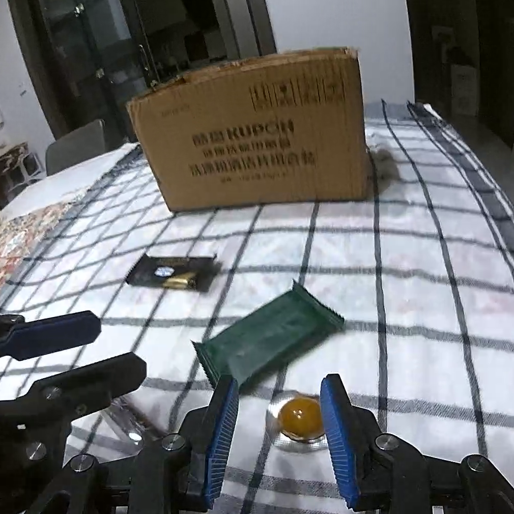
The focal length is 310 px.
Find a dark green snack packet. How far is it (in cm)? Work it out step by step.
Position in the image: (295, 321)
Endpoints: (205, 373), (322, 304)
Size in the image = sqrt((322 - 205)^2 + (373 - 304)^2) = 136 px
Real size ≈ 8.8 cm
Distance = focal length * real size / size in the image = 310 * 8.8 / 136 = 20.1 cm
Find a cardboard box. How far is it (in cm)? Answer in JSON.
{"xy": [273, 128], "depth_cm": 25.6}
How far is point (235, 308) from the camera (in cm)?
23.5
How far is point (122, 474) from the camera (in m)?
0.06
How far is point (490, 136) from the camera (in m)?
2.10
